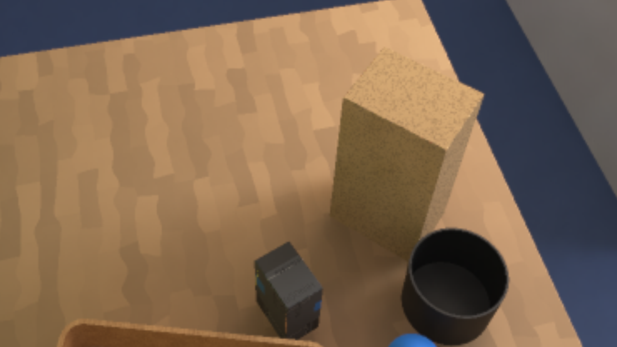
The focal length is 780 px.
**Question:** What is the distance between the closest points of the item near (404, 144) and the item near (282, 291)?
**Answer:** 9.8 cm.

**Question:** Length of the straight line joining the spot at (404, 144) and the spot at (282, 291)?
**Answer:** 18.5 cm.

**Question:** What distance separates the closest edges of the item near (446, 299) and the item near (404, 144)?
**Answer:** 0.5 cm.

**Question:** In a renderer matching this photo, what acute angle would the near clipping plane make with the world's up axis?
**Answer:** 57 deg.

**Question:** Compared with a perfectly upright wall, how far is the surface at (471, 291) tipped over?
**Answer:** 90 deg.

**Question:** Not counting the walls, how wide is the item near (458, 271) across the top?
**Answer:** 9.6 cm.

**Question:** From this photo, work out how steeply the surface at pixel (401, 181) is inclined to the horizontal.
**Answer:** 90 deg.

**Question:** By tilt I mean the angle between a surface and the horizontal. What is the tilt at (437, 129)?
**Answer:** 0 deg.

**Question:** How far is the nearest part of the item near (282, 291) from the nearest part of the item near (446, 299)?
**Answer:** 9.3 cm.

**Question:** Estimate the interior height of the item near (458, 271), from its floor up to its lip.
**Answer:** 7.1 cm.

